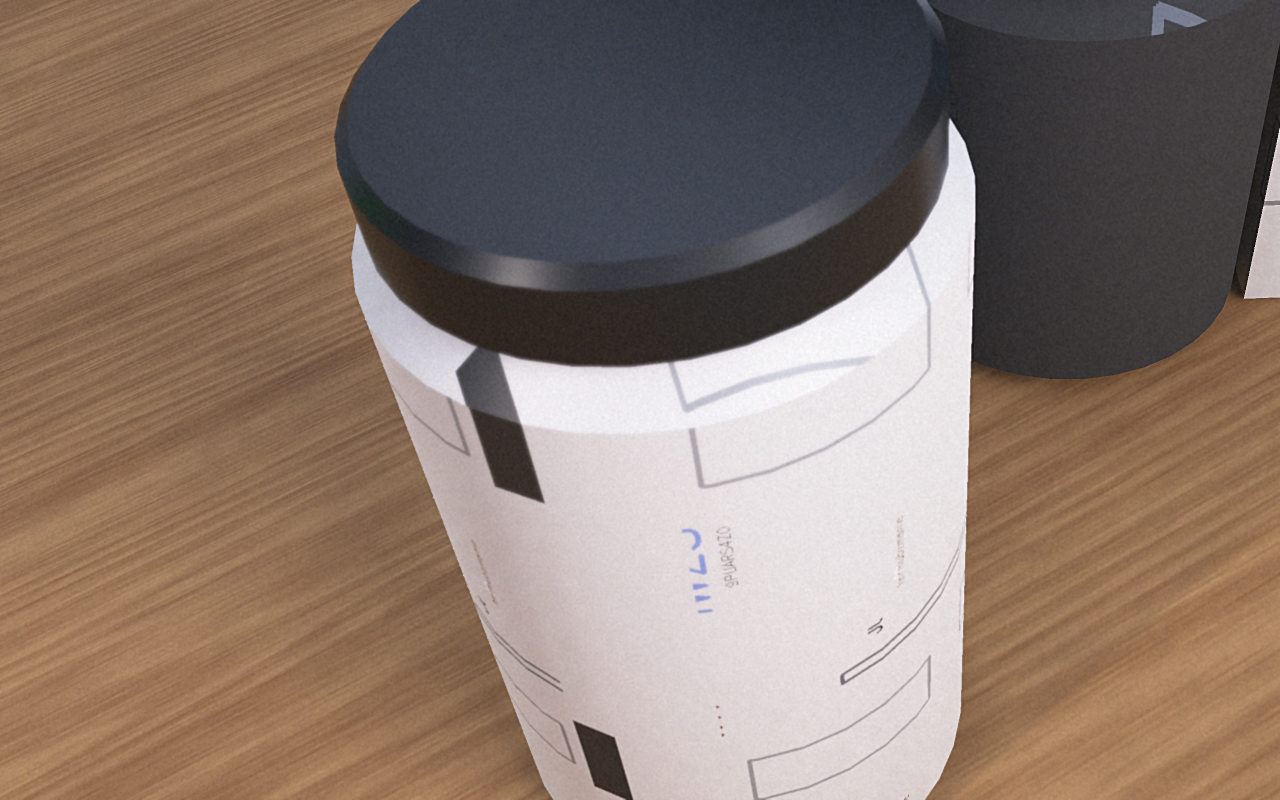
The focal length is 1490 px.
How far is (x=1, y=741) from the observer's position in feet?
0.94

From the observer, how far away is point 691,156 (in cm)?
15.8

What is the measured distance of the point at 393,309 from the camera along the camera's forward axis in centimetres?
17.4

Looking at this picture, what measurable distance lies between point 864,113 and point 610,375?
0.127 feet

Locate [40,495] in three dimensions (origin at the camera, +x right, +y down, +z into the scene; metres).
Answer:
(-0.133, 0.021, 0.331)

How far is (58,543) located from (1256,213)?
0.26 m

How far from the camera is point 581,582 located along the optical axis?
0.18 m

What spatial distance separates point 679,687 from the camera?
0.20 m

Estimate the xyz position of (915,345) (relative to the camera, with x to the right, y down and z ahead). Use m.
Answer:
(0.031, -0.006, 0.167)

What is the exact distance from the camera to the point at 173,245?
0.39m

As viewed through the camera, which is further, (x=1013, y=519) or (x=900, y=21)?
(x=1013, y=519)

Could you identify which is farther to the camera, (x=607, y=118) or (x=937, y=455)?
(x=937, y=455)

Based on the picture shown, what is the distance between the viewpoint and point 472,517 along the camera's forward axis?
0.19 meters

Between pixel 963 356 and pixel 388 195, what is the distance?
2.89 inches

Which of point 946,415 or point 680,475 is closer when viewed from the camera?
point 680,475

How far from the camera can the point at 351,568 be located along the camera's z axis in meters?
0.30

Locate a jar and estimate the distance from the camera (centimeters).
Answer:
(685,374), 15.8 centimeters

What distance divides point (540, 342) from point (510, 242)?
0.036 feet
